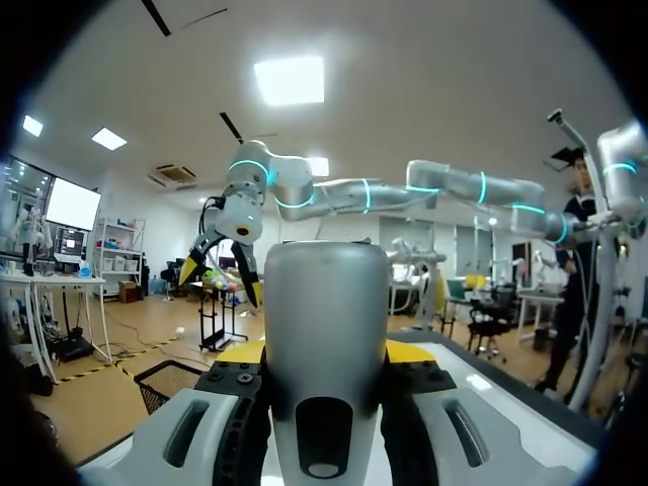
Prompt: Compute the depth of the surface at (158,321) in camera coordinates. In m, please. A rough figure will do.
Response: 2.3 metres

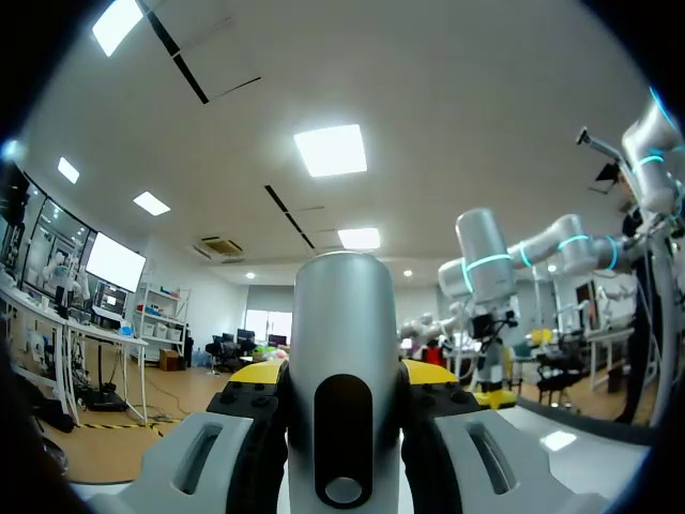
Prompt: Compute the depth of the surface at (260,267) in camera coordinates. In m, please. A rough figure will do.
Response: 4.7 metres

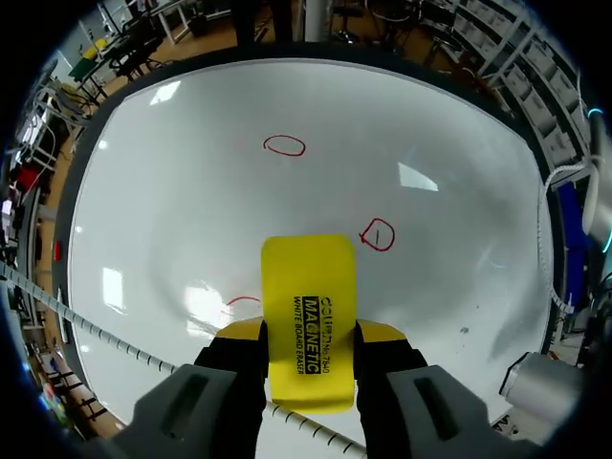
Prompt: Compute the depth of the yellow rectangular eraser at pixel (308,286) in camera coordinates. In m, please. A rough figure will do.
Response: 0.1 metres

